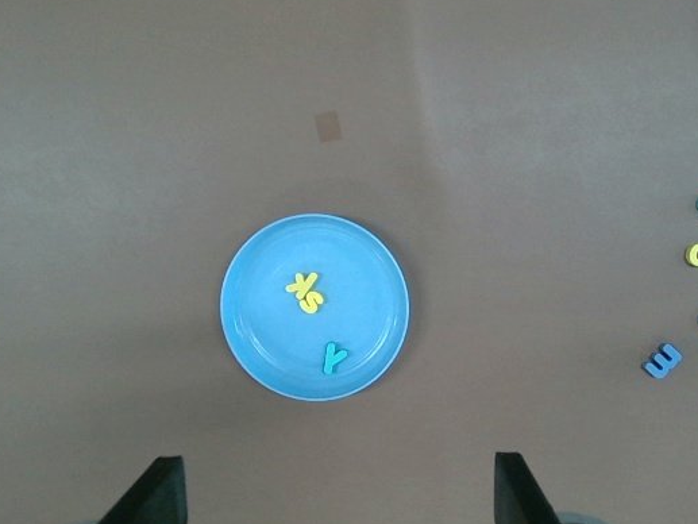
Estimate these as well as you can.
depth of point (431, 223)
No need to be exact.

55 centimeters

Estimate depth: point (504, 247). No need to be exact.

55 centimeters

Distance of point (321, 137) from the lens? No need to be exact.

55 centimeters

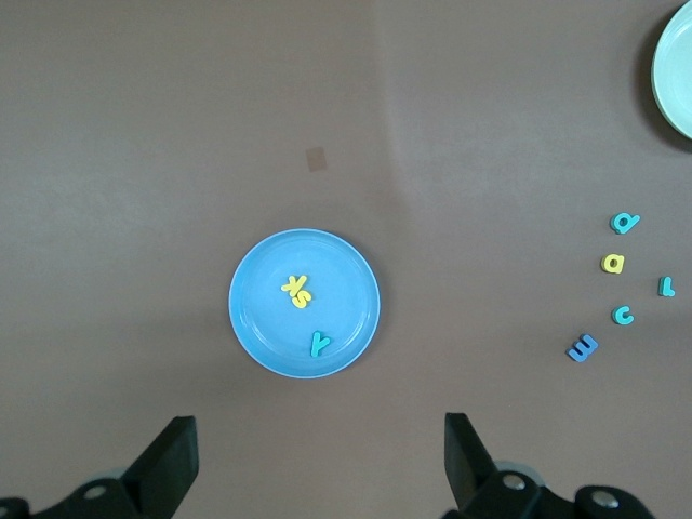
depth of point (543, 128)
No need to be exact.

54 centimeters

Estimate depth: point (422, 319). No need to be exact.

57 centimeters

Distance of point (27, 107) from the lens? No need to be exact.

55 centimeters

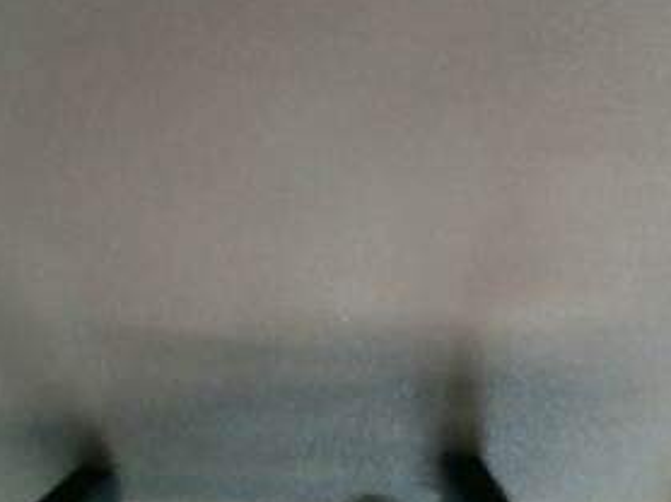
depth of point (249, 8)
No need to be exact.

10 centimeters

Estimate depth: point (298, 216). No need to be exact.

12 centimeters

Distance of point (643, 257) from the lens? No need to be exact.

13 centimeters

